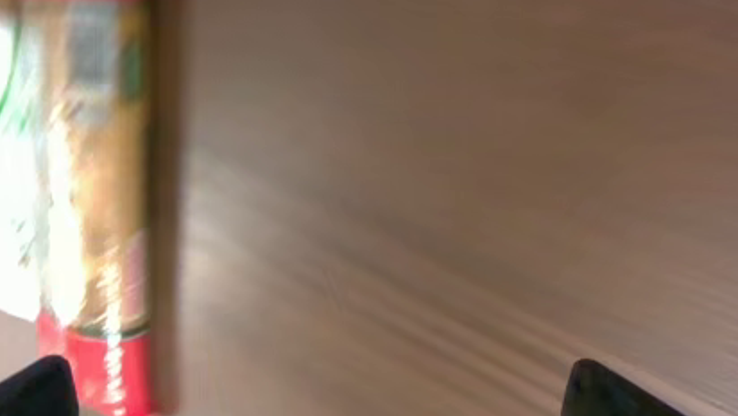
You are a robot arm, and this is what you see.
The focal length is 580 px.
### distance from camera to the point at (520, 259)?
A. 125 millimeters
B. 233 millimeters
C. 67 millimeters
B. 233 millimeters

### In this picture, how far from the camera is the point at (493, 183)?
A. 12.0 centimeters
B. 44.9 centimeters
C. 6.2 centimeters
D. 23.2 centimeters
D. 23.2 centimeters

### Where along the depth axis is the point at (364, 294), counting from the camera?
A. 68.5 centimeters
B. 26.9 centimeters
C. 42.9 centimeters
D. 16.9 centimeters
B. 26.9 centimeters

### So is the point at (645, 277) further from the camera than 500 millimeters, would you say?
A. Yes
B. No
B. No

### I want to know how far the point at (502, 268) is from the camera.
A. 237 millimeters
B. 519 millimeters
A. 237 millimeters

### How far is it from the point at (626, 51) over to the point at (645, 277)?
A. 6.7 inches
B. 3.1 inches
B. 3.1 inches

